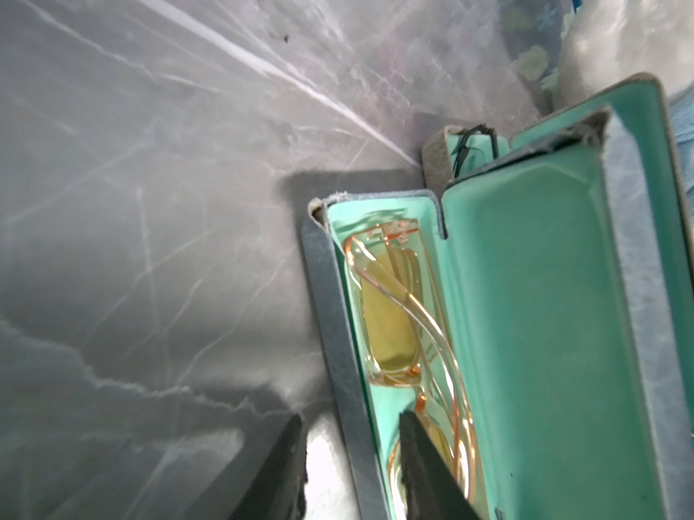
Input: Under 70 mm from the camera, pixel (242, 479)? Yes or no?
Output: No.
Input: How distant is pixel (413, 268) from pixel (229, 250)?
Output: About 67 mm.
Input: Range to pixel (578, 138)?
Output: About 72 mm.
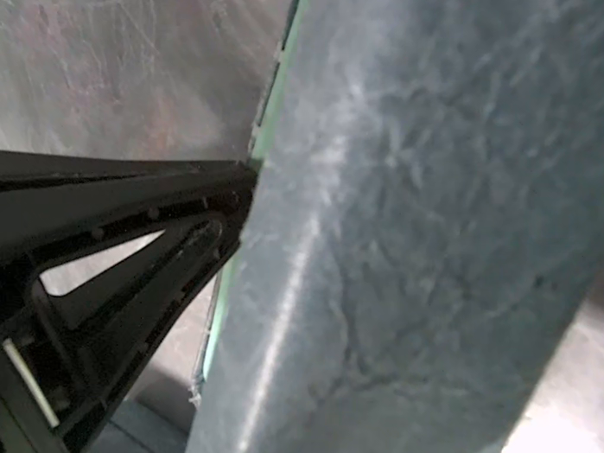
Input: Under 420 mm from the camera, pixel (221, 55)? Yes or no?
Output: Yes.
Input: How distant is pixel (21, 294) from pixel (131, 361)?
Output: About 41 mm.
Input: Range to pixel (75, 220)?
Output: About 114 mm.
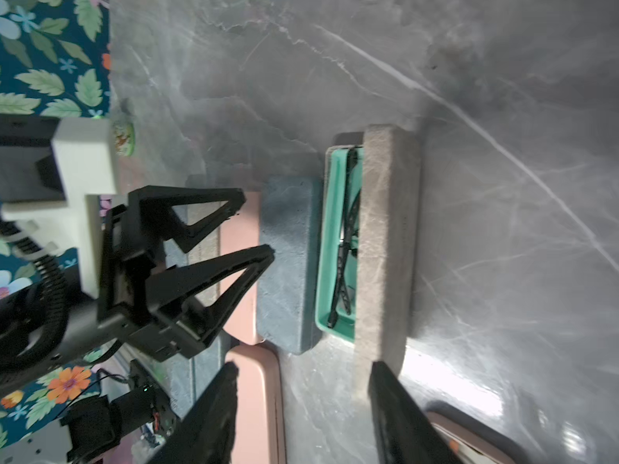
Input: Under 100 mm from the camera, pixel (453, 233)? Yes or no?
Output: No.
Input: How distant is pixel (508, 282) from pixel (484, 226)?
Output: About 38 mm.
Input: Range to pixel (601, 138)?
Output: About 161 mm.
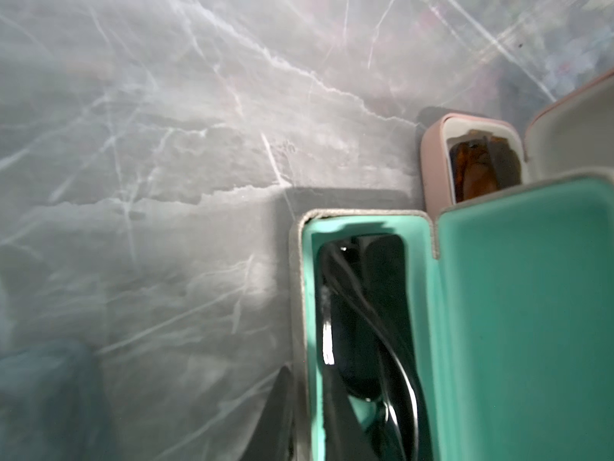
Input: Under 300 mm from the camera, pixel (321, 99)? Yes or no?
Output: Yes.
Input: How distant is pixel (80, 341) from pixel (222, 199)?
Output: About 62 mm.
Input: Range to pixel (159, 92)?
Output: About 100 mm.
